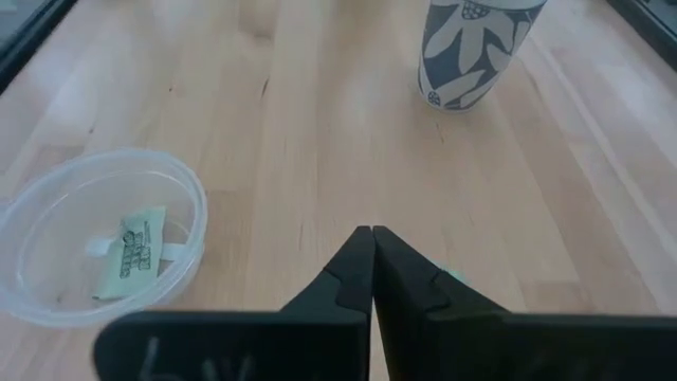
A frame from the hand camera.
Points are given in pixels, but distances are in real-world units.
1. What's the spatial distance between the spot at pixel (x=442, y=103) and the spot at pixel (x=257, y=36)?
8.7 inches
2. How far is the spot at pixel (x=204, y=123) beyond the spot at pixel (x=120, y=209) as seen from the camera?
2.8 inches
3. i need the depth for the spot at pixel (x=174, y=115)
12.0 inches
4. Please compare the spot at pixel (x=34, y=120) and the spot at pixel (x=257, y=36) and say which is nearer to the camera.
the spot at pixel (x=34, y=120)
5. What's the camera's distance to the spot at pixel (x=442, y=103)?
12.9 inches
